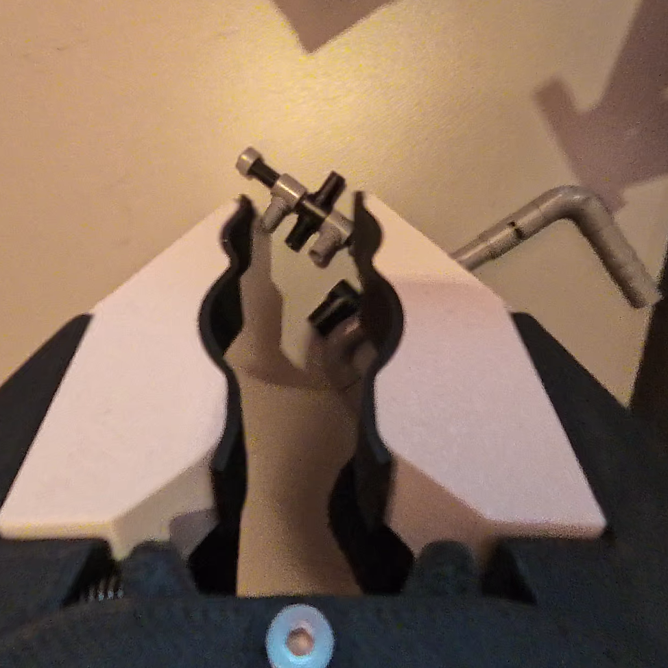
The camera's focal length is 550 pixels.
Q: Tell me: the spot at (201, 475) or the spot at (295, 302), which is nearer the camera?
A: The spot at (201, 475).
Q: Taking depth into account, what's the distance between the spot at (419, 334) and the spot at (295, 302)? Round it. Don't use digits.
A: Seven centimetres.
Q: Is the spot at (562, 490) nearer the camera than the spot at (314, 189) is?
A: Yes.
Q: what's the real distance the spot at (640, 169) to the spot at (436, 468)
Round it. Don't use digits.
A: Twelve centimetres.
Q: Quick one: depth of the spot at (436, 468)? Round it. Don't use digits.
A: Seven centimetres.
